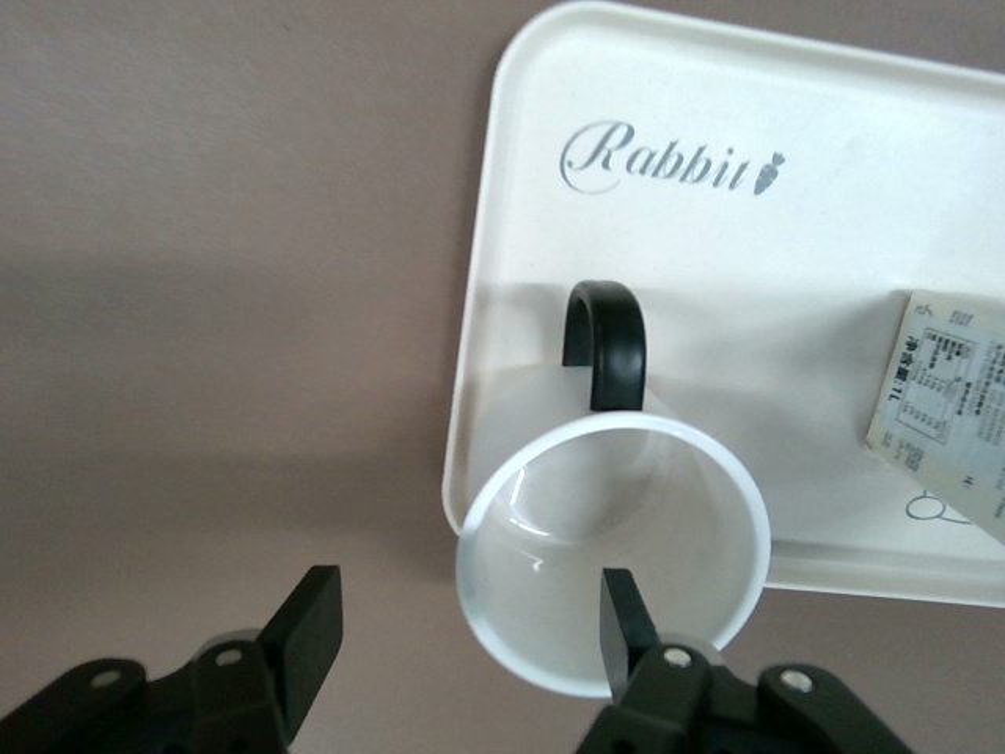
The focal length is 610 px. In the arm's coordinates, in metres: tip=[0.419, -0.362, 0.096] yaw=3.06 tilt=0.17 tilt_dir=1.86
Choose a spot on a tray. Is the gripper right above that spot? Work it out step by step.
Tray: pixel (773, 184)
Spot straight below the gripper: (469, 581)
Error right in the picture: about 0.124 m
Error up in the picture: about 0.116 m
Picture right, in the arm's axes = (cos(yaw), sin(yaw)) = (cos(3.06), sin(3.06)) = (-0.997, 0.082)
Picture up, in the arm's axes = (-sin(yaw), cos(yaw)) = (-0.082, -0.997)
Move = error right * picture right + error up * picture up = 0.124 * (-0.997, 0.082) + 0.116 * (-0.082, -0.997) = (-0.133, -0.105) m
Goal = tip + move = (0.419, -0.362) + (-0.133, -0.105) = (0.286, -0.467) m
Distance to move = sqrt((-0.133)^2 + (-0.105)^2) = 0.169 m
Lined up (within 0.02 m)? 0.169 >= 0.02, so no
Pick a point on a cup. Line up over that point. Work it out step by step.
Cup: pixel (591, 479)
Spot straight below the gripper: (469, 581)
Error right in the picture: about 0.054 m
Error up in the picture: about -0.006 m (as if seen from straight overhead; perspective puts the point's pixel above the landing spot)
Picture right, in the arm's axes = (cos(yaw), sin(yaw)) = (cos(3.06), sin(3.06)) = (-0.997, 0.082)
Picture up, in the arm's axes = (-sin(yaw), cos(yaw)) = (-0.082, -0.997)
Move = error right * picture right + error up * picture up = 0.054 * (-0.997, 0.082) + (-0.006) * (-0.082, -0.997) = (-0.053, 0.010) m
Goal = tip + move = (0.419, -0.362) + (-0.053, 0.010) = (0.366, -0.352) m
Distance to move = sqrt((-0.053)^2 + 0.010^2) = 0.054 m
Lined up to begin with (within 0.02 m)? 0.054 >= 0.02, so no
